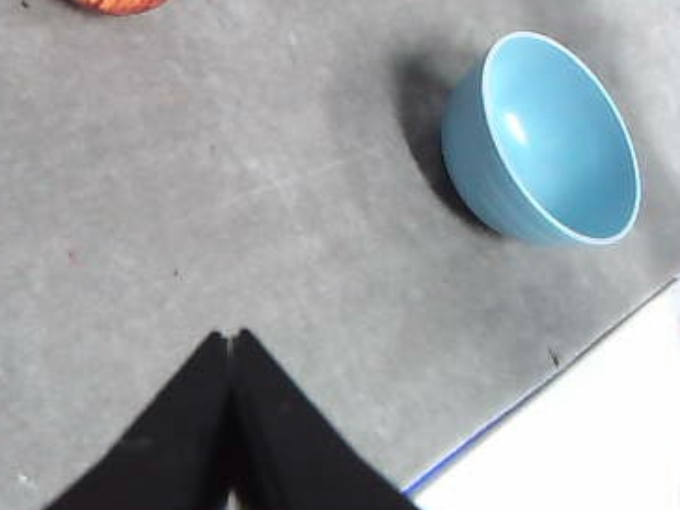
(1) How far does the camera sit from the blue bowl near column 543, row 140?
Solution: About 50.8 centimeters from the camera.
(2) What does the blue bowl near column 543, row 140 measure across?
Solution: Something like 11.5 centimeters.
